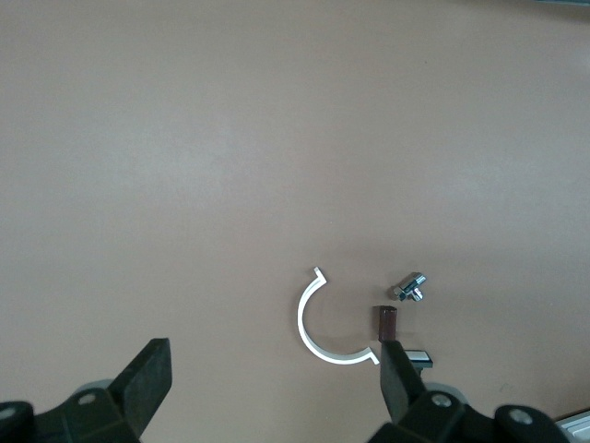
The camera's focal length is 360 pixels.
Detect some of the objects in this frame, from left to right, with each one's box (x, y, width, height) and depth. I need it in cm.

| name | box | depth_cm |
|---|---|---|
| white curved plastic piece | [298, 267, 82, 98] | 63.2 |
| dark brown cylinder | [379, 305, 18, 38] | 62.3 |
| silver metal connector | [390, 272, 37, 30] | 62.0 |

